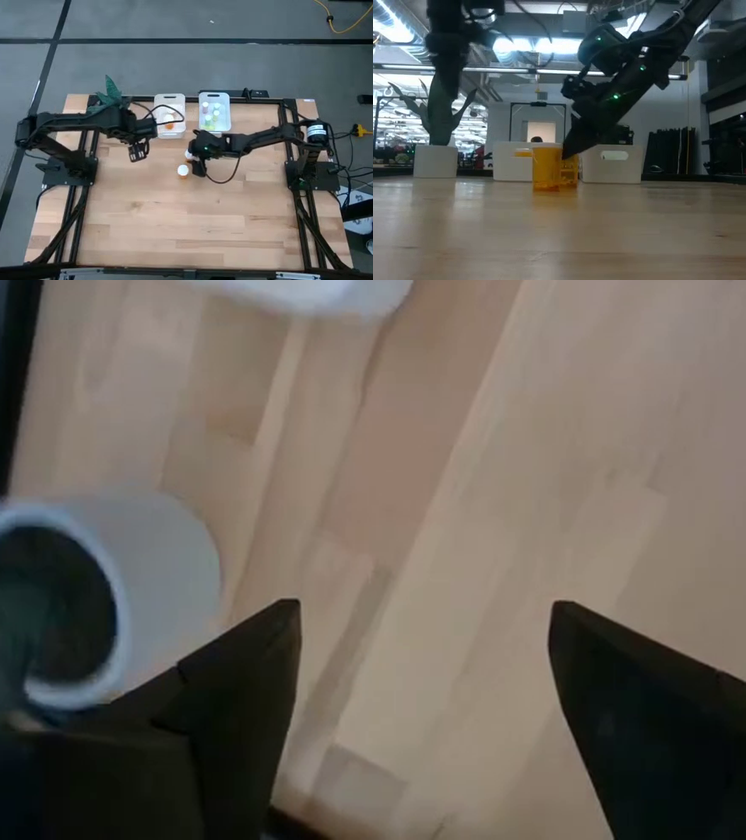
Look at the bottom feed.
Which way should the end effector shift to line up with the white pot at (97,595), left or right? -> left
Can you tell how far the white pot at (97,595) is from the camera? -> It's about 0.240m away.
